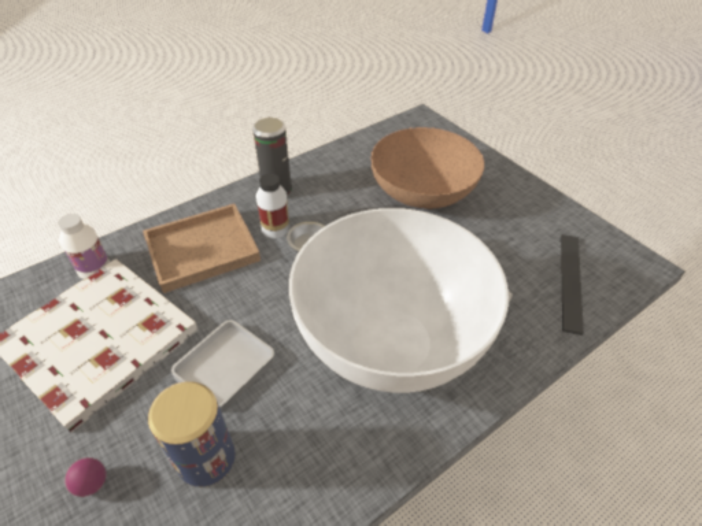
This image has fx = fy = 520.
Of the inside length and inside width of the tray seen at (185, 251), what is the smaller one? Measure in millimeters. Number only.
115

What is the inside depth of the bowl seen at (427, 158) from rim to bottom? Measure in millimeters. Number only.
65

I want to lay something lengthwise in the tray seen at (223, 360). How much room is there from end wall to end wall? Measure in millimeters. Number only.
100

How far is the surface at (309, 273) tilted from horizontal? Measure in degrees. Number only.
73

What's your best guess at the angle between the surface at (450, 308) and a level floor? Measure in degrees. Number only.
48

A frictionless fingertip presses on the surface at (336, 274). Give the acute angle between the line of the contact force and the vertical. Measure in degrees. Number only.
57

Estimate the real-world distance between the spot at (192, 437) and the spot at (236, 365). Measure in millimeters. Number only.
191

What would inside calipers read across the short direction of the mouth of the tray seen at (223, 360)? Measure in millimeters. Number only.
85

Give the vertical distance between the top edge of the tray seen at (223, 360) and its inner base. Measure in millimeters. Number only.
13

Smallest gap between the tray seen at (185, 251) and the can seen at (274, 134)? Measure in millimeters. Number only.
60

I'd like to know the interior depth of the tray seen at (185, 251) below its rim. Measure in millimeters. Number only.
15

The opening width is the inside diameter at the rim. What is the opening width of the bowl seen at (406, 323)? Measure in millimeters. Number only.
248

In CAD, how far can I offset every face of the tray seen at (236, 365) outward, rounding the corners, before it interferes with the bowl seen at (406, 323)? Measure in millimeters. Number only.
67

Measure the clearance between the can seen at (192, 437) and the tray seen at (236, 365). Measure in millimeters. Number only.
24

